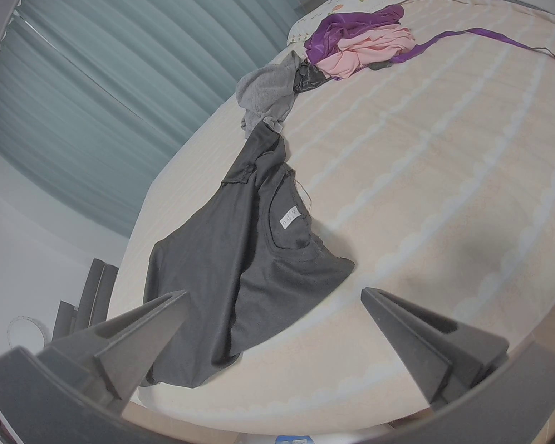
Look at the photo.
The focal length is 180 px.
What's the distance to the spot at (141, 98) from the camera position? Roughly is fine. 1085 millimeters
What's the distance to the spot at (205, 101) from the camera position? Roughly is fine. 1274 millimeters
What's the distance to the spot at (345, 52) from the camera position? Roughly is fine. 298 millimeters
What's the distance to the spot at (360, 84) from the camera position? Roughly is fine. 295 millimeters
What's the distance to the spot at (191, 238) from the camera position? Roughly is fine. 409 millimeters
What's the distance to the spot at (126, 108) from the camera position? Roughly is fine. 1093 millimeters
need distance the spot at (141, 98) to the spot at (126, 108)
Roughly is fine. 174 millimeters
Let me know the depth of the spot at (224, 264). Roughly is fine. 299 millimeters
